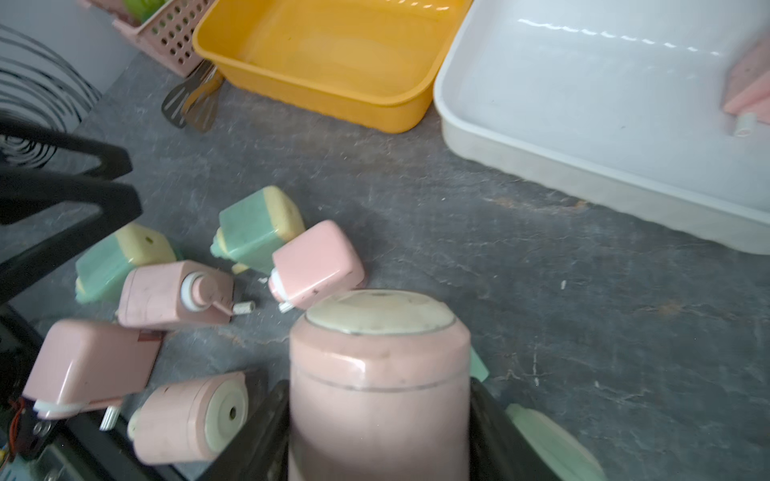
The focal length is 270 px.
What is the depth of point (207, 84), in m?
0.411
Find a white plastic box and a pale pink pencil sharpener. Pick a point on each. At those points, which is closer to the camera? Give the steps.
White plastic box: at (578, 94), depth ≈ 31.9 cm
Pale pink pencil sharpener: at (319, 267), depth ≈ 22.9 cm
Compare the depths: 22.9 < 31.9
Answer: pale pink pencil sharpener
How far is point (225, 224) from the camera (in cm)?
25.7
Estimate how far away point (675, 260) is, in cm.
25.4
